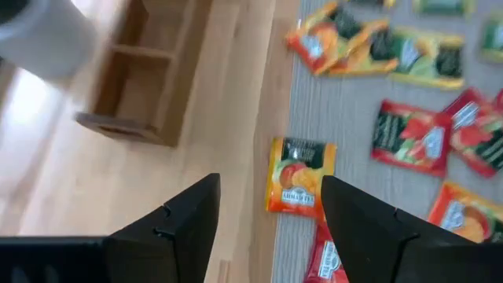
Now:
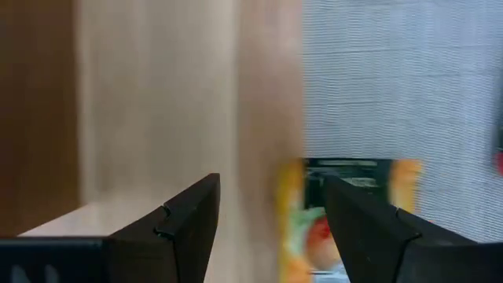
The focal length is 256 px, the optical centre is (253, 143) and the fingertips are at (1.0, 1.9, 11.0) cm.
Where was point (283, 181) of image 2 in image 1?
[273, 145]
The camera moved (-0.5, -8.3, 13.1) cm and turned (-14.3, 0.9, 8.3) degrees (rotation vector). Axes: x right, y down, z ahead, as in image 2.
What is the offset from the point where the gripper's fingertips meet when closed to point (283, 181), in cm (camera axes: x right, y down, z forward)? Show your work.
Same point in image 1: (273, 145)
Lens distortion: small
Without the rotation = (273, 145) rotated by (14.3, -0.9, -8.3) degrees = (265, 77)
Disparity in y = 77 - 181 = -104 px
Pixels from centre = 77 - 143 = -66 px
Depth = (focal length · move down - pixels from centre · move ahead) / disparity = (256 · (-8.3) - (-66) · 13.1) / (-104) = (-2124.8 - (-864.6)) / (-104) = -1260.2 / (-104) = 12.1 cm
Right of the camera = (x - centre x) · depth / focal length = (283 - 253) · 12.1 / 256 = 1.4 cm
Down from the camera = (y - centre y) · depth / focal length = (181 - 143) · 12.1 / 256 = 1.8 cm
Offset = (right, down, depth) - fingertips = (1.4, 1.8, 12.1) - (1.0, 1.9, 11.0) = (0.4, -0.1, 1.1) cm
Between the fingers? maybe
